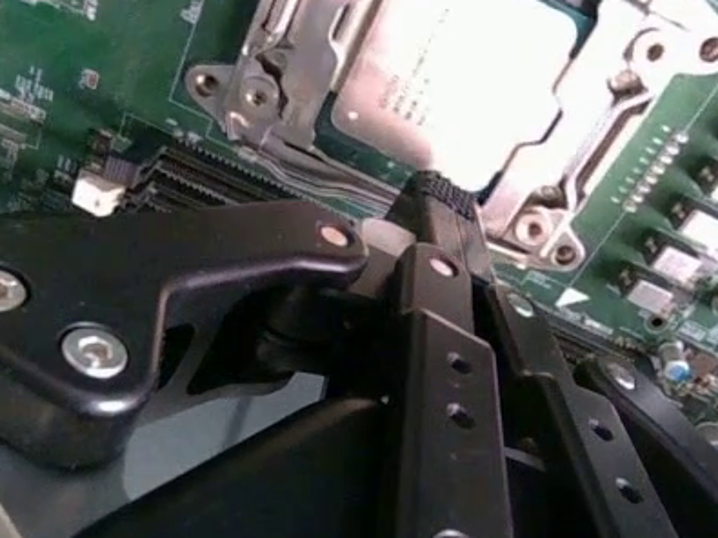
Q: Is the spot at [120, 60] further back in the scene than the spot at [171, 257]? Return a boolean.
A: True
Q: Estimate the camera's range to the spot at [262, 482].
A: 0.072 m.
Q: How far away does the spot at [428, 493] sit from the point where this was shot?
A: 0.070 m.
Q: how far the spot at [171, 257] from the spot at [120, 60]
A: 0.091 m.
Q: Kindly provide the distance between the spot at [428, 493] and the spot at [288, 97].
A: 0.107 m.
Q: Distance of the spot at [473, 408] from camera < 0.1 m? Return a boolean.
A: True
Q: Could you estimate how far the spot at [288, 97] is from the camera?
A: 0.157 m.
